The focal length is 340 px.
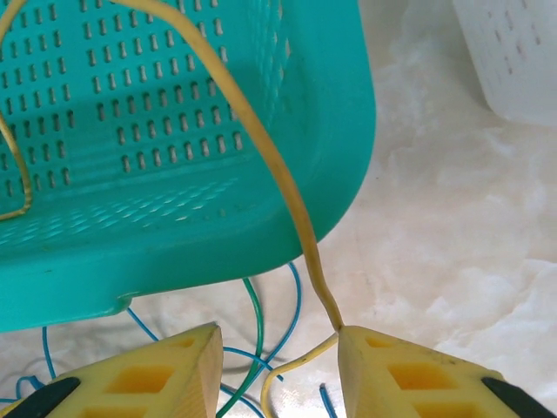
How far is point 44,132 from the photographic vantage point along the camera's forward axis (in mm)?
192

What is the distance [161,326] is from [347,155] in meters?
0.16

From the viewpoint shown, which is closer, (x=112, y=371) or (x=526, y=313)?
(x=112, y=371)

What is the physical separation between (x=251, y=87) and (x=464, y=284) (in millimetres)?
144

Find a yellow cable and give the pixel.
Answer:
(261, 149)

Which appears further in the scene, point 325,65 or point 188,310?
point 188,310

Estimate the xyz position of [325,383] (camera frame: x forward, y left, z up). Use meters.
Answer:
(0.175, -0.024, -0.088)

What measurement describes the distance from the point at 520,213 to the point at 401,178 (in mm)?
58

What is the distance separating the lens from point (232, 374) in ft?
0.59

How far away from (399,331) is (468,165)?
3.50 inches

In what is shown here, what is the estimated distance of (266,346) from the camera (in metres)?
0.18

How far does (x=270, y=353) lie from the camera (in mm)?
178

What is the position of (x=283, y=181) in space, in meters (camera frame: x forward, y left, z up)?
(0.069, -0.001, 0.006)

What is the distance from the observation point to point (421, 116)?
0.553 ft

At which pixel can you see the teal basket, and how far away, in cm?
[173, 235], 7.6 cm

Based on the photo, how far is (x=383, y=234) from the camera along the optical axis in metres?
0.17

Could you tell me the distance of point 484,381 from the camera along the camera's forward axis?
0.204 feet

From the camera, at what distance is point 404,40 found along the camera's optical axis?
0.556 ft

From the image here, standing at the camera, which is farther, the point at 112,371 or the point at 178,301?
the point at 178,301
